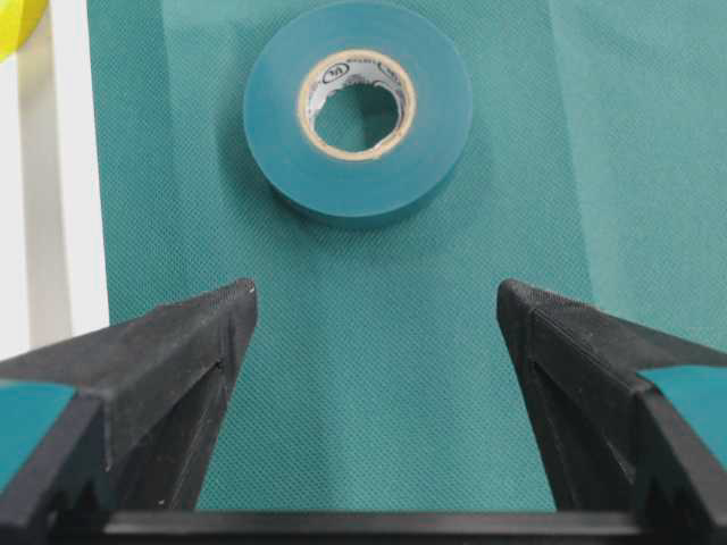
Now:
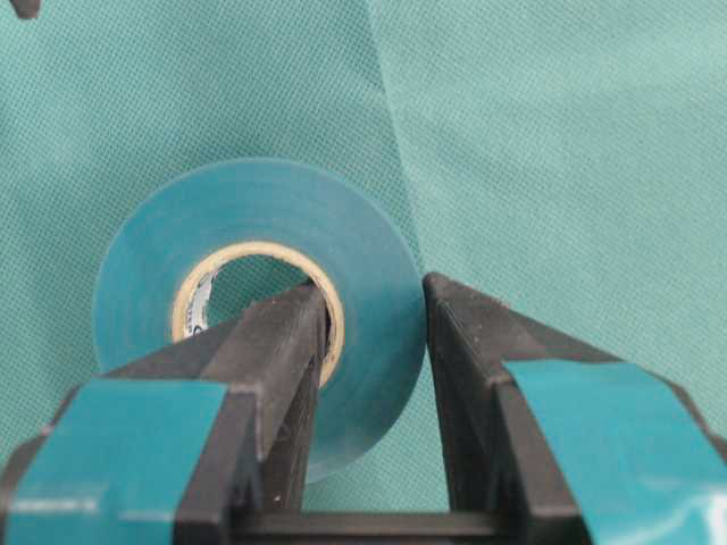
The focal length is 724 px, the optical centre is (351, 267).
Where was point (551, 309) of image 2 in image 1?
[670, 157]
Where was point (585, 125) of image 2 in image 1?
[705, 19]
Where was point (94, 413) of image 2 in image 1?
on the gripper
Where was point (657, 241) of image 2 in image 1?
out of view
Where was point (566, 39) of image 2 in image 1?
out of view
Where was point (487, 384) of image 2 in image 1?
on the gripper
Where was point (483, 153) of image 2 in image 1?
[620, 31]
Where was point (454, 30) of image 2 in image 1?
out of view
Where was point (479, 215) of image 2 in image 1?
[614, 77]
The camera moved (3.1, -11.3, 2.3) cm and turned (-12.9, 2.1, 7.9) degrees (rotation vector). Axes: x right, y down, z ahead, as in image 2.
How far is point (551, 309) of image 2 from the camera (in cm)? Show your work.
In image 1: (670, 157)
Lens distortion: small
Without the rotation = (670, 157) rotated by (12.9, -2.1, -7.9) degrees = (629, -60)
Shift in y = -60 - 309 = -369 px
Pixels from centre = -60 - 267 = -327 px
Depth = (focal length * move down - pixels from centre * move ahead) / shift = (724 * (-11.3) - (-327) * 2.3) / (-369) = (-8181.2 - (-752.1)) / (-369) = -7429.1 / (-369) = 20.1 cm
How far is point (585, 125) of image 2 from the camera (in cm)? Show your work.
In image 1: (705, 19)
Lens distortion: small
Without the rotation = (705, 19) rotated by (12.9, -2.1, -7.9) degrees = (660, -227)
Shift in y = -227 - 125 = -352 px
Pixels from centre = -227 - 267 = -494 px
Depth = (focal length * move down - pixels from centre * move ahead) / shift = (724 * (-11.3) - (-494) * 2.3) / (-352) = (-8181.2 - (-1136.2)) / (-352) = -7045 / (-352) = 20.0 cm
